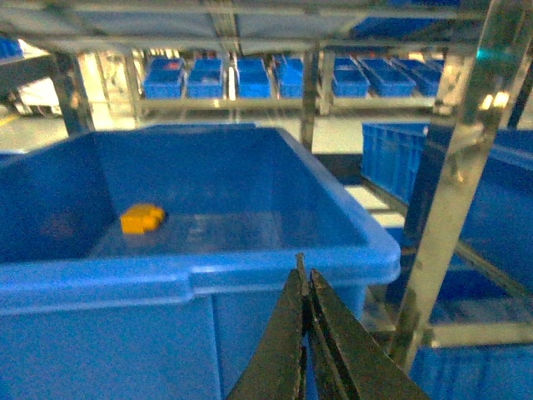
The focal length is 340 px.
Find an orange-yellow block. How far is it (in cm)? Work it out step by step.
Pixel: (142, 218)
Endpoints: (120, 219), (165, 219)
Span in the image = 165 - 120 = 45 px
Physical span ≈ 7.6 cm
Depth = focal length × physical span / span in the image = 340 × 7.6 / 45 = 57.4 cm
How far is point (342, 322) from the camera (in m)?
0.076
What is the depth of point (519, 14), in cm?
22.9
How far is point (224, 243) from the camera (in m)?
0.554
